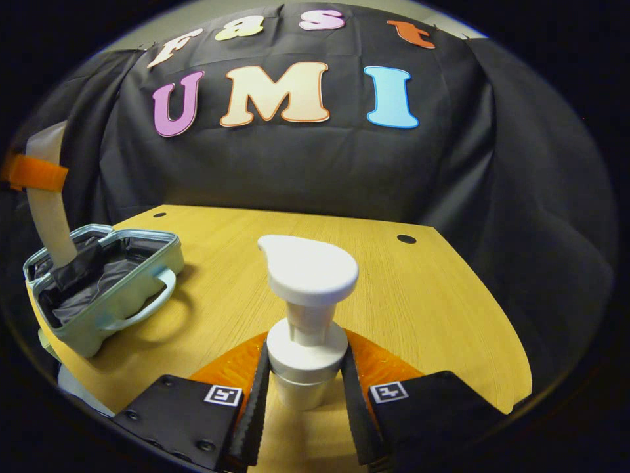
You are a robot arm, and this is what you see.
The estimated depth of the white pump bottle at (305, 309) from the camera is 8 centimetres.
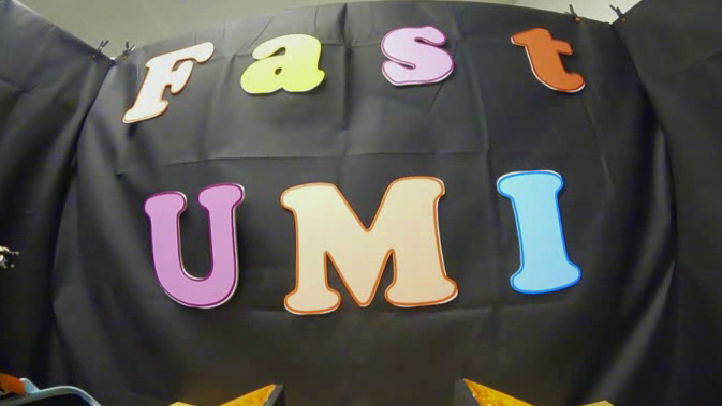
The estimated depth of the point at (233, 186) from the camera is 76 centimetres.
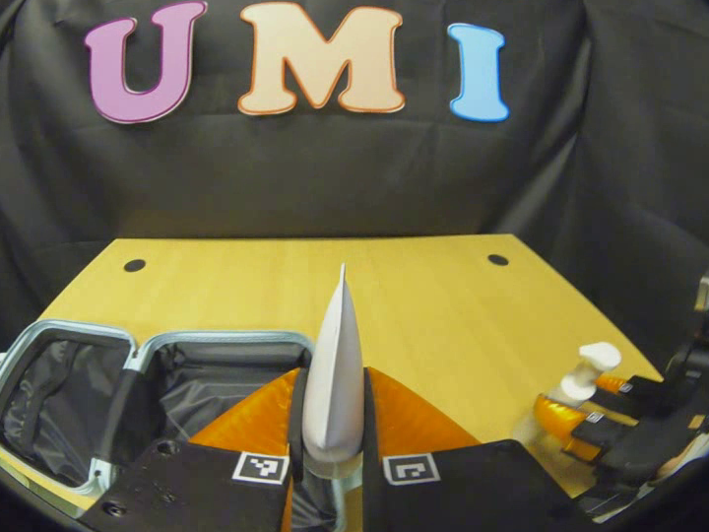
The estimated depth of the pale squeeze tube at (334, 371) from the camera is 11 centimetres.
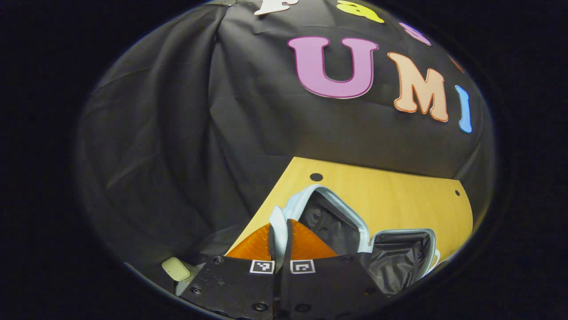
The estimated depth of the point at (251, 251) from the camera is 8 centimetres.
